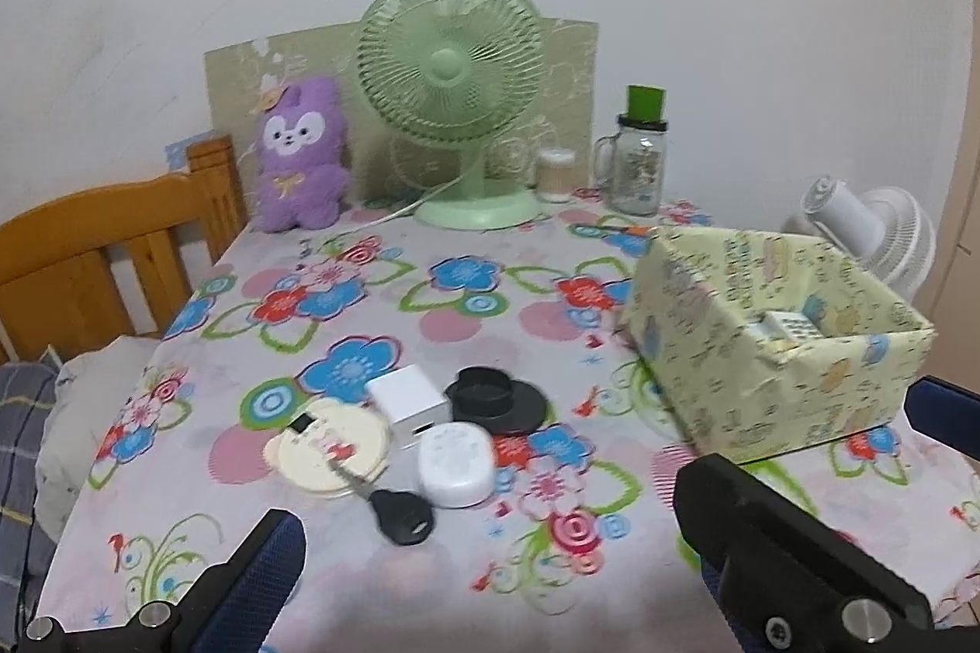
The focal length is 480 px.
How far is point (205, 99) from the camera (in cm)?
52.6
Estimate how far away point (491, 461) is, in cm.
26.2
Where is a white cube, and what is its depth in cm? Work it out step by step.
Pixel: (408, 406)
Edge pixels: (377, 410), (438, 389)
Size in pixels = √((438 - 377)² + (410 - 389)²) = 65 px
True size ≈ 4.1 cm
Depth = focal length × true size / size in pixels = 480 × 4.1 / 65 = 30.3 cm
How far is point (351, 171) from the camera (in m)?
0.654
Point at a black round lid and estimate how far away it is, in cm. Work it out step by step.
Pixel: (496, 401)
Edge pixels: (450, 384), (545, 420)
Size in pixels = √((545 - 450)² + (420 - 384)²) = 102 px
True size ≈ 6.8 cm
Depth = focal length × true size / size in pixels = 480 × 6.8 / 102 = 32.0 cm
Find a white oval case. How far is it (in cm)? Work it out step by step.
Pixel: (457, 464)
Edge pixels: (417, 465), (495, 465)
Size in pixels = 495 - 417 = 78 px
True size ≈ 4.3 cm
Depth = focal length × true size / size in pixels = 480 × 4.3 / 78 = 26.5 cm
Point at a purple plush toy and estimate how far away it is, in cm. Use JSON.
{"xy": [302, 154], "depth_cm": 53.8}
